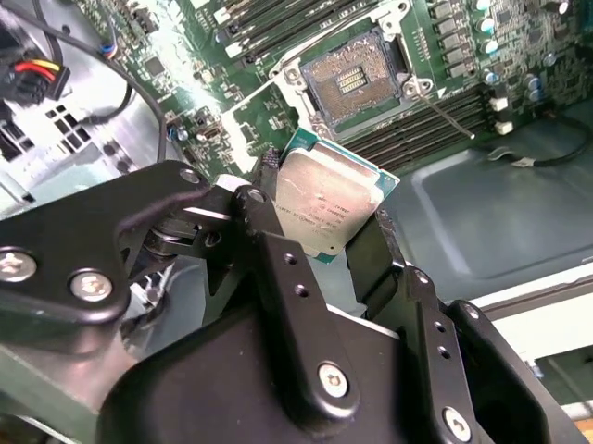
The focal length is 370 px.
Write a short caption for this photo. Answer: Gripper holding a processor above a motherboard
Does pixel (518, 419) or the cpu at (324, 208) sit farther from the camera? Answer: The cpu at (324, 208) sits farther back.
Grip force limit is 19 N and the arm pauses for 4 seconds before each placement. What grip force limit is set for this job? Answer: The grip force limit is 19 N.
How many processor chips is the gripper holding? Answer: The gripper is holding one processor chip.
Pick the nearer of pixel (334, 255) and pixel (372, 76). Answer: Pixel (334, 255), by the look of it.
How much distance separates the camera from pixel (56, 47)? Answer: Somewhere near 238 mm.
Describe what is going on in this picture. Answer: A black gripper with visible screws holds a square silver chip with green edges. Behind it is a green circuit board with an open socket and rows of long slots, inside a metal case. Some loose cables are visible to the left and right.
